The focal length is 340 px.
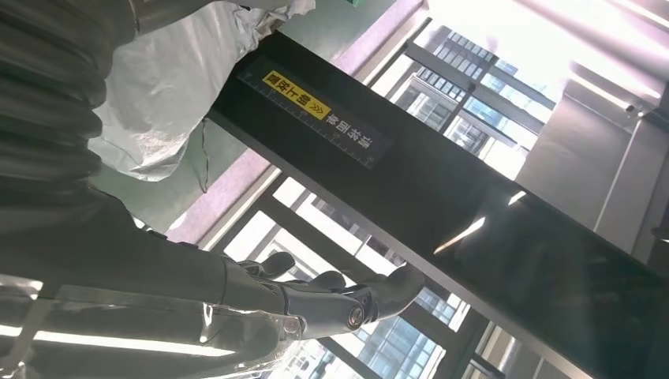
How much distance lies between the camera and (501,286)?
0.286 metres

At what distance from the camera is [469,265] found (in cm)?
29.0

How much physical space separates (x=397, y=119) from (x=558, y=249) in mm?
188

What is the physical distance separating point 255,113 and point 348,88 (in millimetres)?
98

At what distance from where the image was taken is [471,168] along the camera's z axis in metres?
0.323

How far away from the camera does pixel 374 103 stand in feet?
1.129

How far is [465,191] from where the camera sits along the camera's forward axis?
314 millimetres

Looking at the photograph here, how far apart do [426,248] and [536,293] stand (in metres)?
0.099

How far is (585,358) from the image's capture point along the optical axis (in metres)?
0.268

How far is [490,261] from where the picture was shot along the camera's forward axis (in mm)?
292

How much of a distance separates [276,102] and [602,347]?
356 mm

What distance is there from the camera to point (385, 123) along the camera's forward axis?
0.336 meters

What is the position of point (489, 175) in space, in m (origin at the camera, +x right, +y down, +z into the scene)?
(0.148, -0.017, 0.321)

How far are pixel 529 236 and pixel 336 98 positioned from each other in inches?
8.80

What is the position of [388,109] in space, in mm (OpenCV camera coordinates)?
(56, -85, 342)

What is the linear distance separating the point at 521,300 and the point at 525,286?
0.51 inches

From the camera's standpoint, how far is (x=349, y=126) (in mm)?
332

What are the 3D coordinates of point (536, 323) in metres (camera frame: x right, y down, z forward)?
(0.166, 0.106, 0.276)
